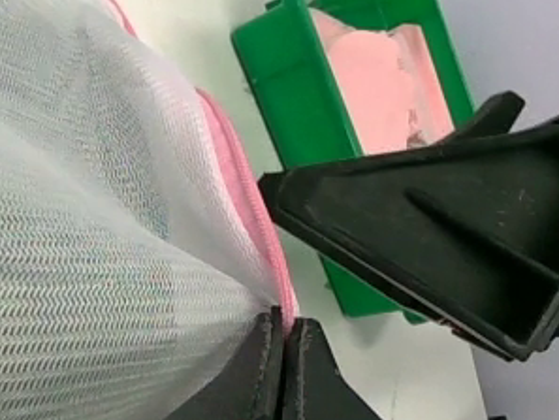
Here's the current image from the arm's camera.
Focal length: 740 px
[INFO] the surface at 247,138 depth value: 48.8 cm
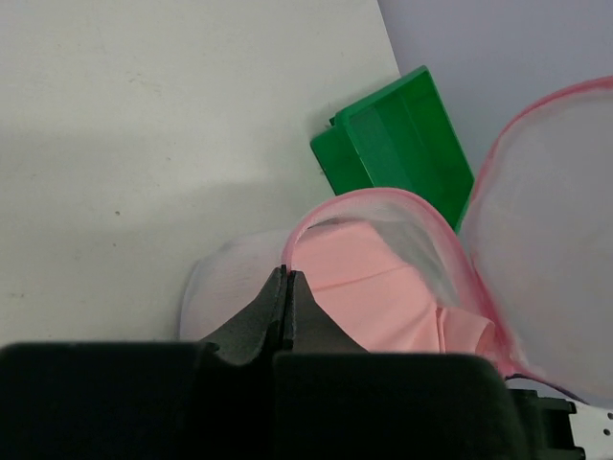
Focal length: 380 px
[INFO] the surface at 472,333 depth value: 25.3 cm
